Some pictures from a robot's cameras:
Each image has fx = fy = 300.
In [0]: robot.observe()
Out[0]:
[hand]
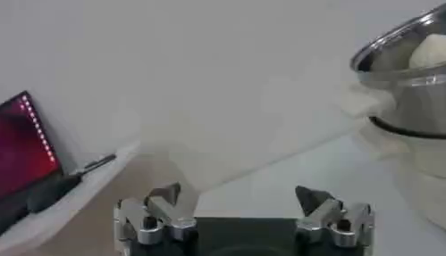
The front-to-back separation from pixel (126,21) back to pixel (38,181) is 13 cm.
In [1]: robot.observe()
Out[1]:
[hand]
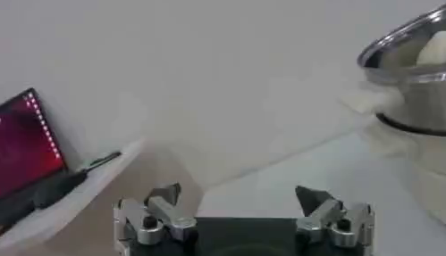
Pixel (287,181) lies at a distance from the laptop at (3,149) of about 83 cm.
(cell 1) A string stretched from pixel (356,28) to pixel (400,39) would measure 22 cm.
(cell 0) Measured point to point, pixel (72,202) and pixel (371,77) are 51 cm apart.
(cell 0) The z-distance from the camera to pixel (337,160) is 63 cm.
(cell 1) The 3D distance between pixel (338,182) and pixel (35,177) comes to 83 cm.
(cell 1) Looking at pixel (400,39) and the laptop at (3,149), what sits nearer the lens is pixel (400,39).
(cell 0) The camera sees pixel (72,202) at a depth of 53 cm.
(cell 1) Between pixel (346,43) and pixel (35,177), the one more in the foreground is pixel (346,43).
